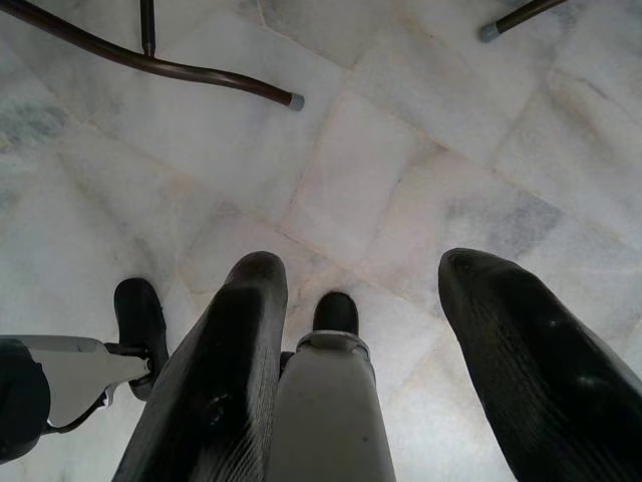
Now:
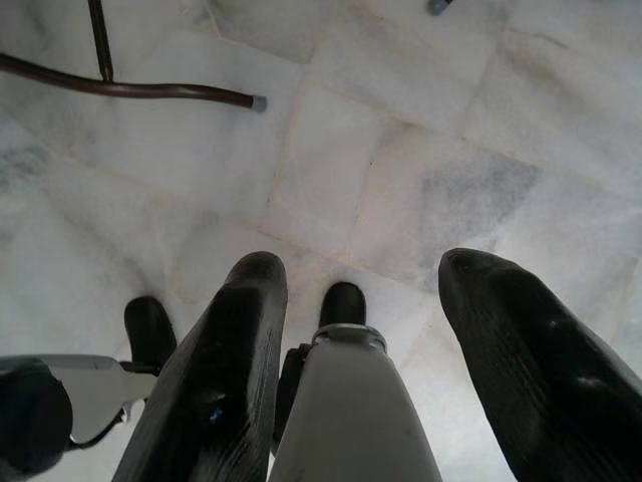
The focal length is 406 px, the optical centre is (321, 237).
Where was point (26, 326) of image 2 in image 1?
[21, 292]
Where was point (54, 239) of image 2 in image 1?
[63, 207]
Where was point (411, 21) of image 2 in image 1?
[460, 44]
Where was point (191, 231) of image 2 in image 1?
[207, 220]
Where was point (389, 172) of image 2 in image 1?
[416, 192]
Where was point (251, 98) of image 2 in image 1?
[289, 96]
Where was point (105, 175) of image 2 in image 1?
[126, 149]
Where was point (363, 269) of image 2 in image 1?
[376, 285]
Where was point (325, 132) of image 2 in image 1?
[358, 141]
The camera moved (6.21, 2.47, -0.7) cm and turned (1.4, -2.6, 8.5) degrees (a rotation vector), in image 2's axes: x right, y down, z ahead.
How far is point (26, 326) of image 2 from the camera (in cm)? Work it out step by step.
In image 1: (21, 292)
Lens distortion: small
Without the rotation = (21, 292) rotated by (-1.4, 2.6, -8.5) degrees = (59, 342)
Parallax in x = 59 - 26 = 33 px
Pixels from centre = 59 - 321 = -262 px
Depth = (focal length * move right - pixels from centre * move ahead) / parallax = (406 * 6.21 - (-262) * (-0.7)) / 33 = (2521.26 - 183.4) / 33 = 2337.86 / 33 = 70.8 cm
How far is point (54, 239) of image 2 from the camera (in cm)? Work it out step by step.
In image 1: (63, 207)
Lens distortion: small
Without the rotation = (63, 207) rotated by (-1.4, 2.6, -8.5) degrees = (87, 254)
Parallax in x = 87 - 54 = 33 px
Pixels from centre = 87 - 321 = -234 px
Depth = (focal length * move right - pixels from centre * move ahead) / parallax = (406 * 6.21 - (-234) * (-0.7)) / 33 = (2521.26 - 163.8) / 33 = 2357.46 / 33 = 71.4 cm
